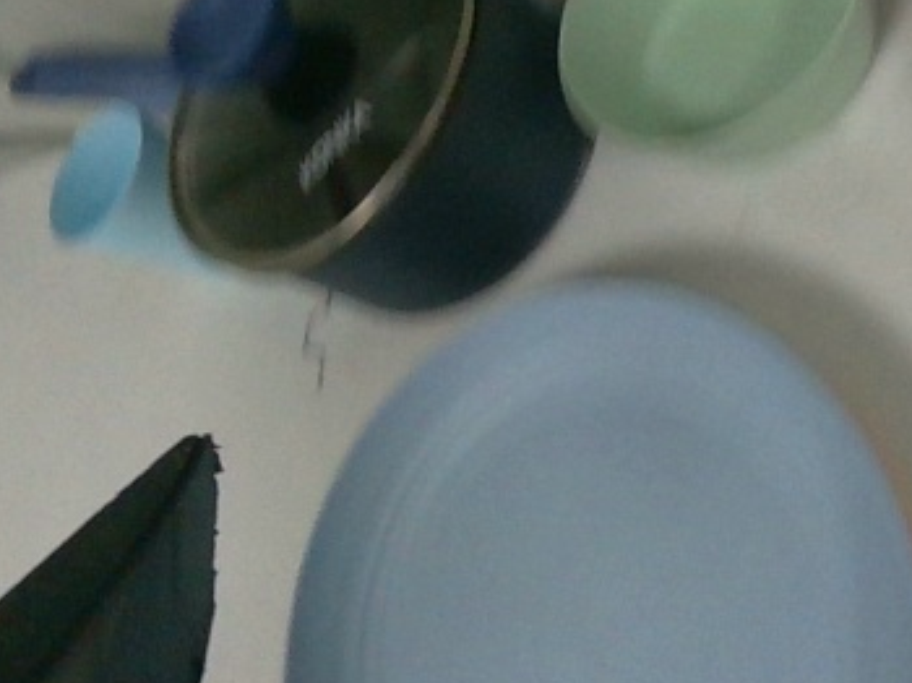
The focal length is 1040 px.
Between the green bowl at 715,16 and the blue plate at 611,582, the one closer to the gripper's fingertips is the blue plate.
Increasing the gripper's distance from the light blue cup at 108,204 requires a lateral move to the right.
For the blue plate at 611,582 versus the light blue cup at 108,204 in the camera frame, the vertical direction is down.
